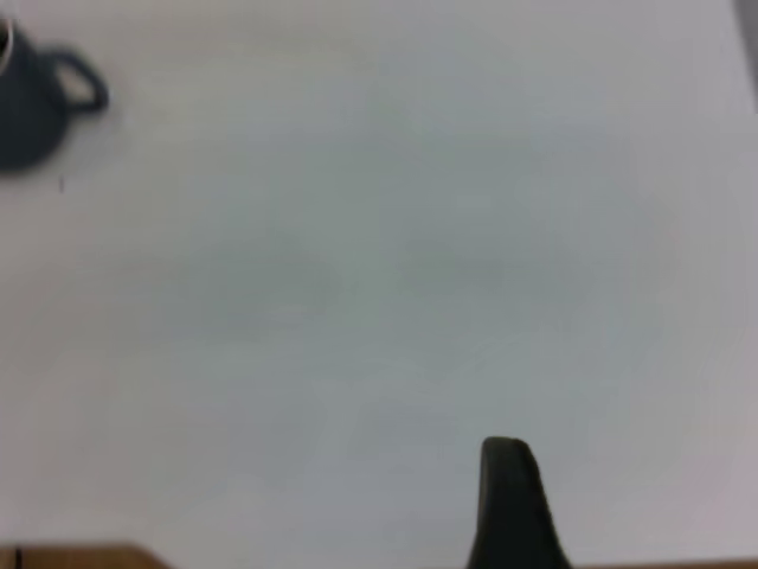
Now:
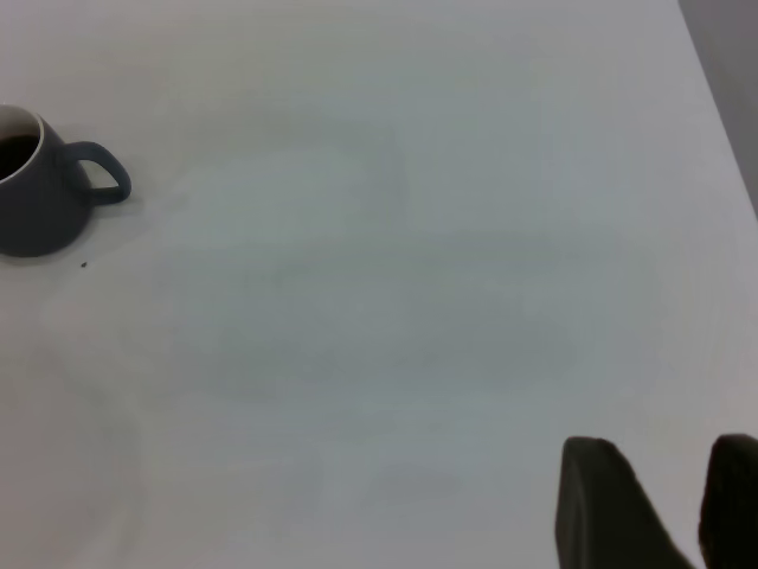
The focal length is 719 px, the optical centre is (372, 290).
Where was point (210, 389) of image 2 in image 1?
[195, 317]
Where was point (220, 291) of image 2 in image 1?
[206, 214]
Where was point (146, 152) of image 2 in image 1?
[125, 59]
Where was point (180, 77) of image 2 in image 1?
out of view
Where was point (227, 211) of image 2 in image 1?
[213, 128]
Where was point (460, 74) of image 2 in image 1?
out of view
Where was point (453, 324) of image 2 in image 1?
[447, 256]
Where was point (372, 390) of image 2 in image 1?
[362, 323]
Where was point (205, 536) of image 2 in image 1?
[190, 465]
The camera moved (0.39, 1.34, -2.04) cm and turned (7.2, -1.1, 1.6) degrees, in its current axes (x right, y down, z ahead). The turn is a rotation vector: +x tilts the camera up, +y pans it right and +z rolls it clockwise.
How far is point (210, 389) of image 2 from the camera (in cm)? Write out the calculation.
Match in image 1: (195, 317)
Lens distortion: small
With the camera's turn undone = (195, 317) rotated by (-7.2, 1.1, -1.6) degrees = (209, 413)
Shift in y = 413 - 389 = 24 px
Pixels from centre = 413 - 290 = 123 px
Depth = (focal length * move down - pixels from centre * move ahead) / shift = (719 * 1.34 - 123 * (-2.04)) / 24 = (963.46 - (-250.92)) / 24 = 1214.38 / 24 = 50.6 cm
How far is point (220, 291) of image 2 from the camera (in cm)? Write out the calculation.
Match in image 1: (206, 214)
Lens distortion: small
With the camera's turn undone = (206, 214) rotated by (-7.2, 1.1, -1.6) degrees = (220, 309)
Shift in y = 309 - 291 = 18 px
Pixels from centre = 309 - 290 = 19 px
Depth = (focal length * move down - pixels from centre * move ahead) / shift = (719 * 1.34 - 19 * (-2.04)) / 18 = (963.46 - (-38.76)) / 18 = 1002.22 / 18 = 55.7 cm
